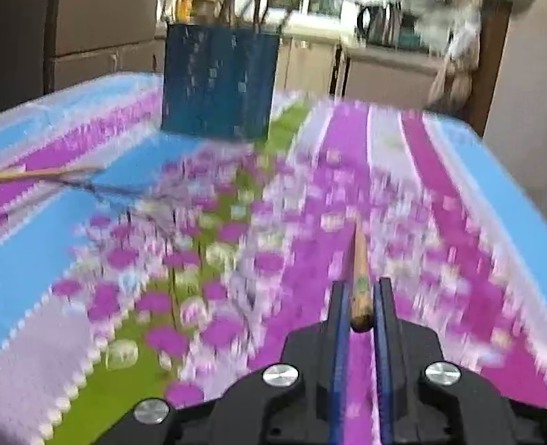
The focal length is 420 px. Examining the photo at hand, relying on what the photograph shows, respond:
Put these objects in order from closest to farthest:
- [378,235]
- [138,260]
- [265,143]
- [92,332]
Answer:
[92,332] → [138,260] → [378,235] → [265,143]

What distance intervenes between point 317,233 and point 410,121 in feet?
1.56

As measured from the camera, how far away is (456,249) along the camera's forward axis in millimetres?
323

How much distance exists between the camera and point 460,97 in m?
1.50

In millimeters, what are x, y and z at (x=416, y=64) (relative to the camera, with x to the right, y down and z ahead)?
(610, -699, 1661)

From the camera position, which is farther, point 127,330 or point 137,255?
point 137,255

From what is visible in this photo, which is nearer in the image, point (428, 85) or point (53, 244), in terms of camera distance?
point (53, 244)

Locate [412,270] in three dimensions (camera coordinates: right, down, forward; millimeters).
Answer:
(101, 36, 292)

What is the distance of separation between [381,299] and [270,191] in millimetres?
287

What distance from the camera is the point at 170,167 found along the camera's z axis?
42.3 cm

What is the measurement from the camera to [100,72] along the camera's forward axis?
3.731ft

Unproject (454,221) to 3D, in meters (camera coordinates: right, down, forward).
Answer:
(0.171, 0.000, 0.371)

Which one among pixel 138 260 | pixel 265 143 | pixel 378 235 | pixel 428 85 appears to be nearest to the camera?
pixel 138 260

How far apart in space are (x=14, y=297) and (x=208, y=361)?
0.447 ft

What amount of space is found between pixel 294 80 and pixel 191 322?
10.458ft

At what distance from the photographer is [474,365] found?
0.21 meters

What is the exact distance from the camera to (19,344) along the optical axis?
0.641 feet

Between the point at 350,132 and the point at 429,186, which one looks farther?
the point at 350,132

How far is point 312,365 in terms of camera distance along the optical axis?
85mm

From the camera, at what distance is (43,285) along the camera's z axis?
241mm

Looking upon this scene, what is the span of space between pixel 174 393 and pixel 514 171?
173.9cm

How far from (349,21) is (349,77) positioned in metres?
2.02

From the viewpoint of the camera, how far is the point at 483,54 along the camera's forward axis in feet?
4.58
